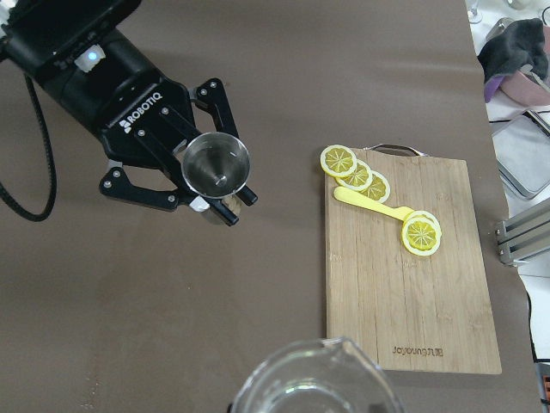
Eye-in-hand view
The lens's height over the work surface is 21.3 inches.
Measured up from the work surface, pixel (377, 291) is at 0.6 inches.
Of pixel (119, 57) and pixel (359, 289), pixel (359, 289) is lower.
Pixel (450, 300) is 0.6 inches above the work surface.
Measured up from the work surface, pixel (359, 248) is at 0.6 inches.
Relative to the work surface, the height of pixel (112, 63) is 11.7 inches.
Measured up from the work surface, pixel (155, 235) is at 0.0 inches.
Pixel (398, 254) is 0.6 inches above the work surface.
